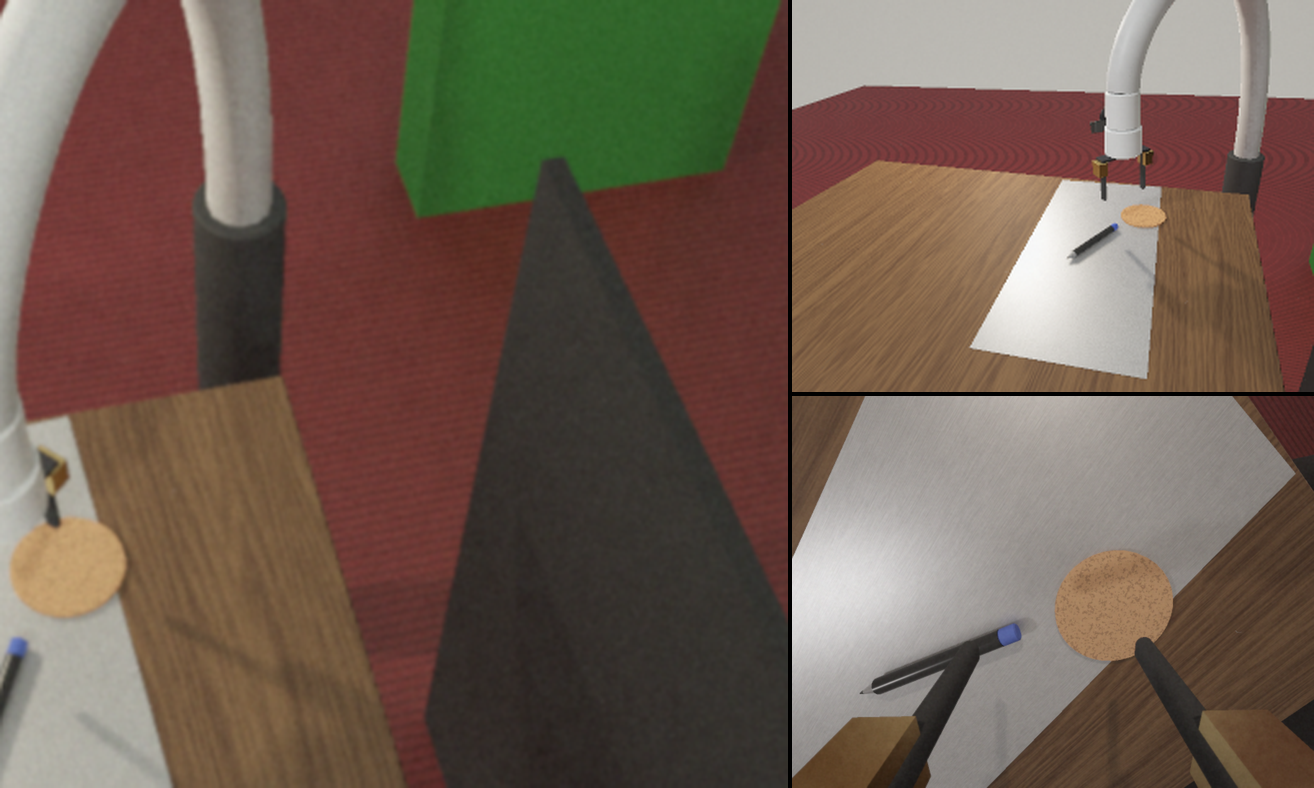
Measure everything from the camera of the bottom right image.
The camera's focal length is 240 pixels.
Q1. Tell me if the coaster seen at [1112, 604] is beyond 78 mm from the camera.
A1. Yes

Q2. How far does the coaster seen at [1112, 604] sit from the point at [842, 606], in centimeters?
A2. About 20.7 cm

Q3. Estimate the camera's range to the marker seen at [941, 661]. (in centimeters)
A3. About 18.3 cm

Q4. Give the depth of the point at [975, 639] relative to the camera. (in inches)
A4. About 7.2 in

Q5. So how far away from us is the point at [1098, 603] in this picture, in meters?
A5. About 0.182 m

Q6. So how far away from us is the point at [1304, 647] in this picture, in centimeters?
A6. About 20.5 cm

